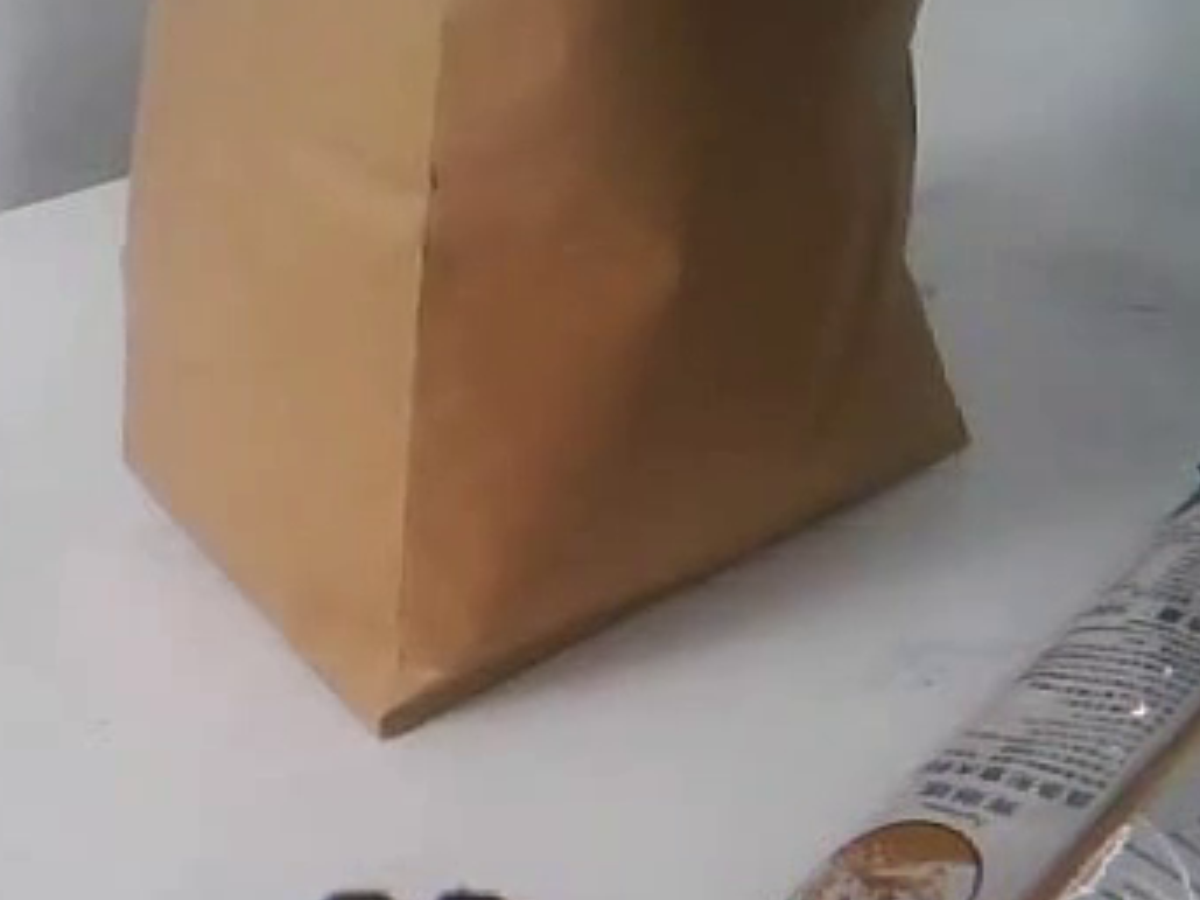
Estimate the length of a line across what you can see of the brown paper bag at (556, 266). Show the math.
Actual span ≈ 20.4 cm
Endpoints: (127, 266), (907, 266)
Span in pixels = 907 - 127 = 780 px
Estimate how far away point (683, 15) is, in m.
0.354
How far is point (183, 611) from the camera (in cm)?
47.7
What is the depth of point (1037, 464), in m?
0.497
